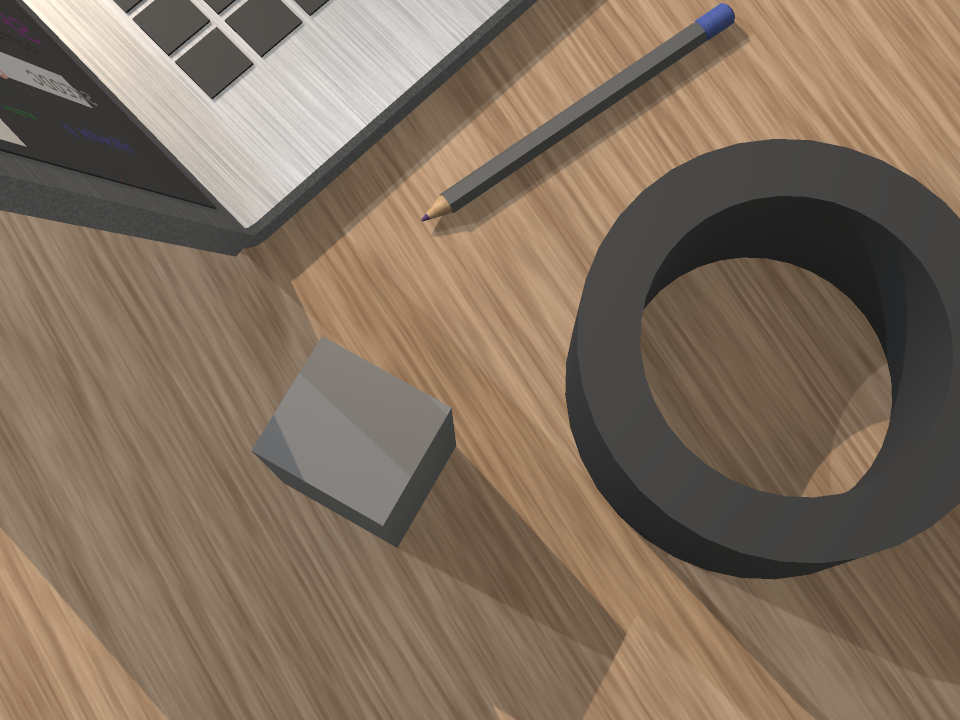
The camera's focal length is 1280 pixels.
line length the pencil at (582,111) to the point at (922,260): 4 in
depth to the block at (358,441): 12 in
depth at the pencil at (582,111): 15 in
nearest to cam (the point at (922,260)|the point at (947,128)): the point at (922,260)
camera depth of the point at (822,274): 14 in
